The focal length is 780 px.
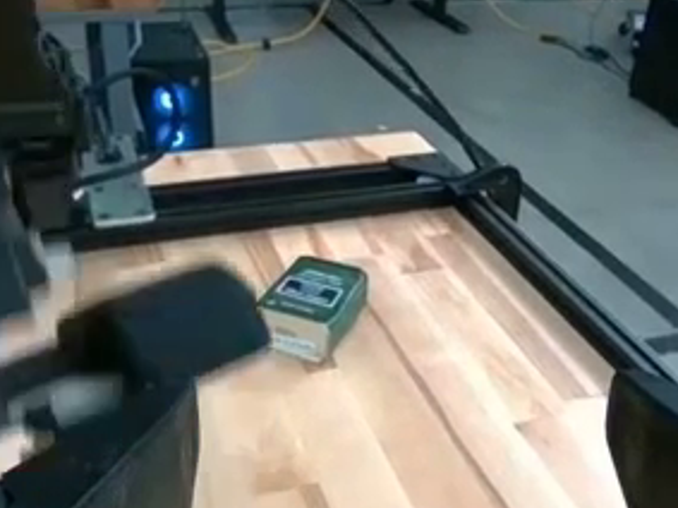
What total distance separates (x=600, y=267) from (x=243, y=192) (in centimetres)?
189.4

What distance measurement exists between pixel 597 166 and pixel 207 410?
2.823m

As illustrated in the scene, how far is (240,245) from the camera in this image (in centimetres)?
66.4

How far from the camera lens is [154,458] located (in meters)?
0.087

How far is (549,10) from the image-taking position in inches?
200.48

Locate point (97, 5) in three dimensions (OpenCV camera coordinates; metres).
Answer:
(-0.457, -0.468, 1.498)

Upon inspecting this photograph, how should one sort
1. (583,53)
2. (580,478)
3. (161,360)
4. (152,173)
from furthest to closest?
(583,53)
(152,173)
(580,478)
(161,360)

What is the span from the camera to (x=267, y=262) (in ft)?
2.109

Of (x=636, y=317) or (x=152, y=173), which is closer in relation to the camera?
(x=152, y=173)

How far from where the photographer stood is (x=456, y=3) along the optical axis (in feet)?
17.258

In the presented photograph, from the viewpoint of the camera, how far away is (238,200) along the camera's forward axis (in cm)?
71.2

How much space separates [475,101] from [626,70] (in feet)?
3.454

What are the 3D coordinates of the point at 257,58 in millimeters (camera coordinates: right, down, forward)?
(-416, -996, 4050)

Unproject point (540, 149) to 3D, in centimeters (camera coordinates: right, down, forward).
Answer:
(81.6, -42.0, 317.5)

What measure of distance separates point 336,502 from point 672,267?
223.2cm

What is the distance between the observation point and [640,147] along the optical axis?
10.637 feet

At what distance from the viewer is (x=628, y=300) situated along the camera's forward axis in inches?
87.17

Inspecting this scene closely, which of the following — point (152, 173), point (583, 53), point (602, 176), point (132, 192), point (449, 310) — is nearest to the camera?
point (449, 310)

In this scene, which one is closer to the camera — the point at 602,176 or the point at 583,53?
the point at 602,176

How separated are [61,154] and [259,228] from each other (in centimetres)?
17.5

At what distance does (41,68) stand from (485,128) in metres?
2.975

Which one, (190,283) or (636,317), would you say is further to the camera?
(636,317)

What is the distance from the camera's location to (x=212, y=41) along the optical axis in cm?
424.1
